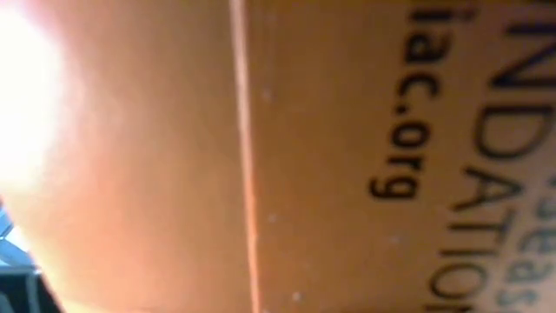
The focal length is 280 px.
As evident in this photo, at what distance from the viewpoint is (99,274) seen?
1.42 inches

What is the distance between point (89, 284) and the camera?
0.037 m

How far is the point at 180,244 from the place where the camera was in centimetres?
2.4
